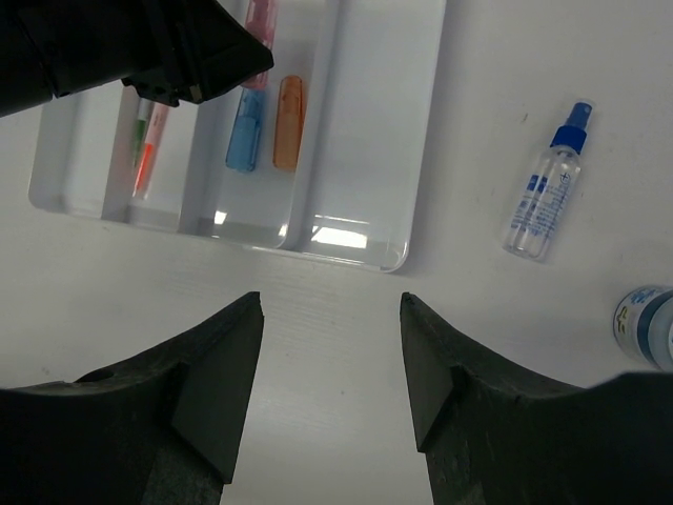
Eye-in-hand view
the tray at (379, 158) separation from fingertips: 9 inches
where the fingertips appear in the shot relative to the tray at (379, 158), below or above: below
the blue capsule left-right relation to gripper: left
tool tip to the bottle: 9 inches
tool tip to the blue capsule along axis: 9 inches
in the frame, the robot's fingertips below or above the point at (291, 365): above
